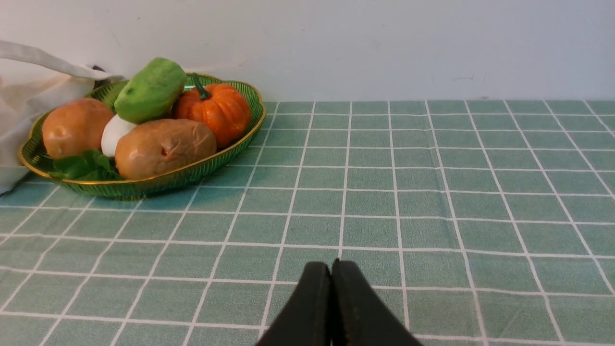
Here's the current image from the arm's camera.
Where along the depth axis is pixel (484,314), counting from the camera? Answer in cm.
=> 28.2 centimetres.
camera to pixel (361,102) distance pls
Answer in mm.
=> 560 millimetres.
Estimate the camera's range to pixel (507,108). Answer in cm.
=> 52.0 centimetres.
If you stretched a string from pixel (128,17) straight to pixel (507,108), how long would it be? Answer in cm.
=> 47.1 centimetres.
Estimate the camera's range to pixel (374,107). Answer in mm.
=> 544 millimetres.
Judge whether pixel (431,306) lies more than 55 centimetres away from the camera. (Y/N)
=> N.
